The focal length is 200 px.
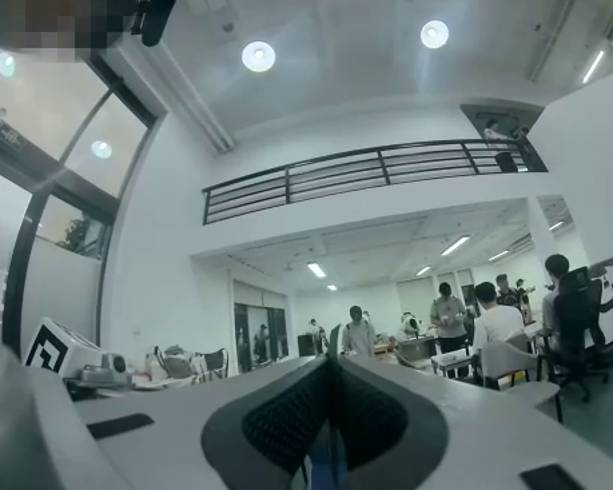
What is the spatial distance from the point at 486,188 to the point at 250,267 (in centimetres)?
535.4

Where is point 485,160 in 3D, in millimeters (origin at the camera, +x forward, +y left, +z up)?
(2845, -3310, 1659)

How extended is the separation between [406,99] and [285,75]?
256.3 cm

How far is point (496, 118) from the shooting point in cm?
398.9

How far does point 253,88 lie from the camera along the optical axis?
342.7cm

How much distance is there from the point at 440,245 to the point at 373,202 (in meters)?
3.130

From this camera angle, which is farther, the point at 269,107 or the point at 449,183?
the point at 269,107

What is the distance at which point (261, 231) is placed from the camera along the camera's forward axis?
122.28 inches

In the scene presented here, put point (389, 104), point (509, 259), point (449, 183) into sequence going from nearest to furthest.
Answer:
1. point (449, 183)
2. point (389, 104)
3. point (509, 259)

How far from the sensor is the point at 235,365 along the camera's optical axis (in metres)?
3.770

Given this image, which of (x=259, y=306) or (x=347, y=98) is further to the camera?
(x=259, y=306)

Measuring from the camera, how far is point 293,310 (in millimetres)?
7015

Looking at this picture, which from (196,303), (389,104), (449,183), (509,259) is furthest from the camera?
(509,259)

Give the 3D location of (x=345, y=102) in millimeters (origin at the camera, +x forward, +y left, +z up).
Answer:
(3744, -749, 3016)

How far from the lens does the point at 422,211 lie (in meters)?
2.626

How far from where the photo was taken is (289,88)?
3478mm

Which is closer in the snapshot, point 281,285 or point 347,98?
point 347,98

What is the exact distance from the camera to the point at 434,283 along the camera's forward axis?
671.8cm

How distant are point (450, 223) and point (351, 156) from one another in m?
2.437

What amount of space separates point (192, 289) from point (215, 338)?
3.418ft

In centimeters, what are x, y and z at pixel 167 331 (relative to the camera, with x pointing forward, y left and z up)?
(252.6, 204.1, -121.9)

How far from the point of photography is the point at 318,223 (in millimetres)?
2904

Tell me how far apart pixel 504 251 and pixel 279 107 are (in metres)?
8.593
